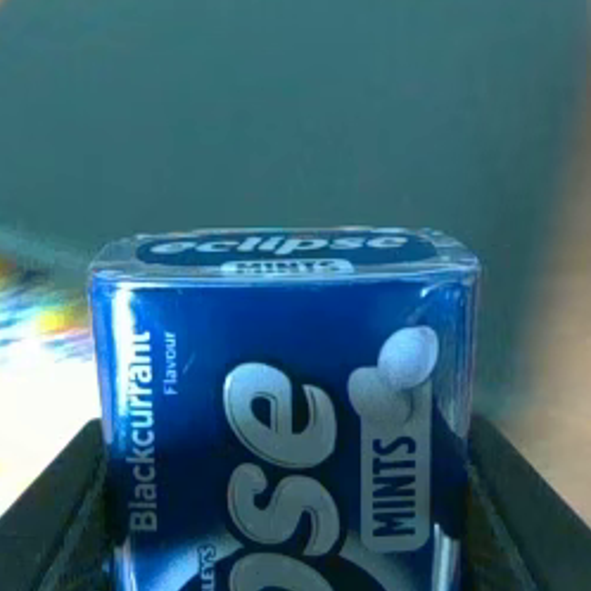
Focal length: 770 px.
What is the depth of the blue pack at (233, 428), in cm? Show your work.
Real span ≈ 3.6 cm
Opposite edges: (103, 428), (466, 428)
Span in pixels = 466 - 103 = 363 px
Distance from the camera = focal length * real span / span in pixels = 770 * 3.6 / 363 = 7.6 cm
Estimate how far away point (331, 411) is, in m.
0.07
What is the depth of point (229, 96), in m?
0.26
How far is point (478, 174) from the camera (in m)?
0.27
